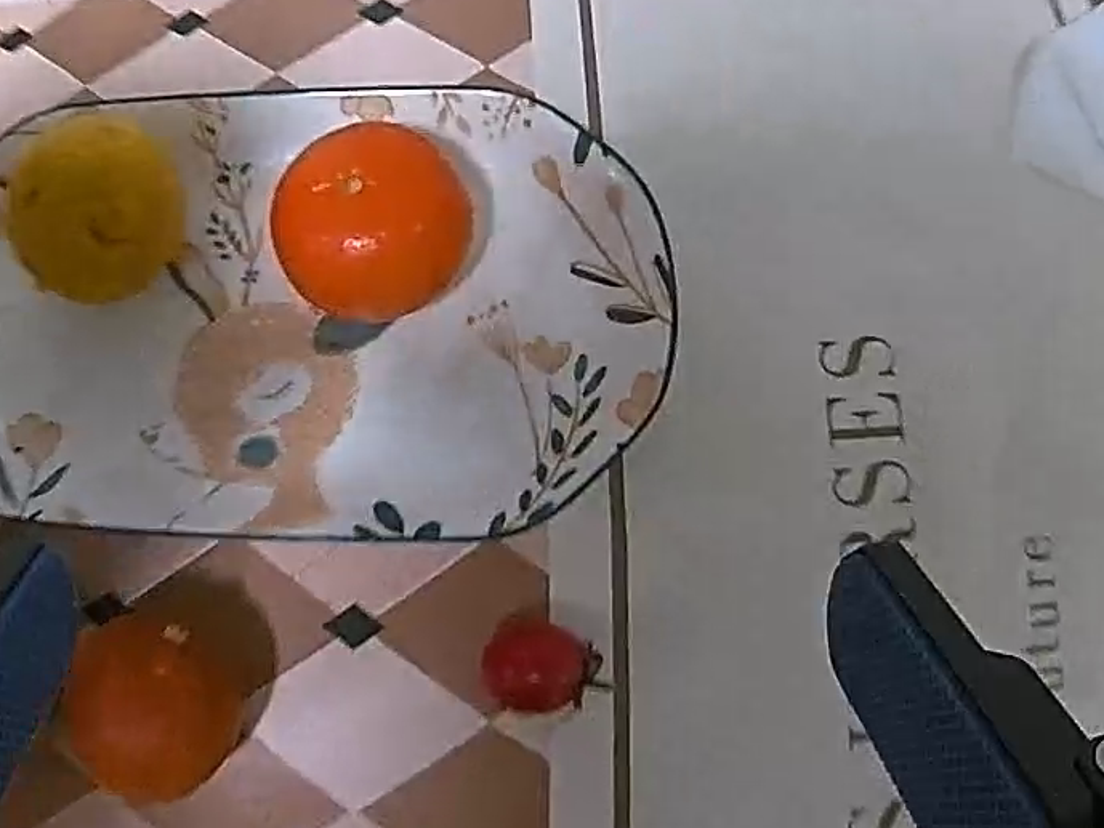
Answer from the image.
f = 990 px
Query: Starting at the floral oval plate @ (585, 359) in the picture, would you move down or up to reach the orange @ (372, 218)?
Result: up
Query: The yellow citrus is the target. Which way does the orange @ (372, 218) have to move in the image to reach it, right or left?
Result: left
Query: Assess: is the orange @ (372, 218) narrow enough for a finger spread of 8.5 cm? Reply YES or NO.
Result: YES
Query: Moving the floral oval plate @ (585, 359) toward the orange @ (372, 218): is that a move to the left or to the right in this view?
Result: left
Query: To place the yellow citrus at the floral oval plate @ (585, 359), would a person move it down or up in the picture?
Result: down
